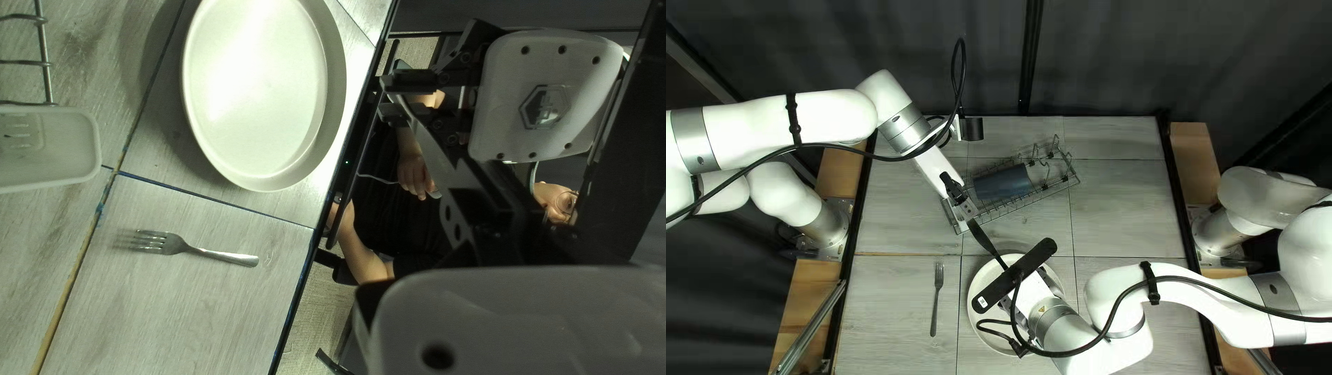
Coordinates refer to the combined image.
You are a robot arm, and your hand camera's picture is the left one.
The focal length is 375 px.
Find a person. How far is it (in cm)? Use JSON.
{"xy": [416, 222], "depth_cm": 103.2}
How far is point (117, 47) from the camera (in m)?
0.318
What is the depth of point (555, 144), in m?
0.310
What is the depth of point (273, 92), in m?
0.462
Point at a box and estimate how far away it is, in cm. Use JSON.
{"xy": [56, 146], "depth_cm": 26.6}
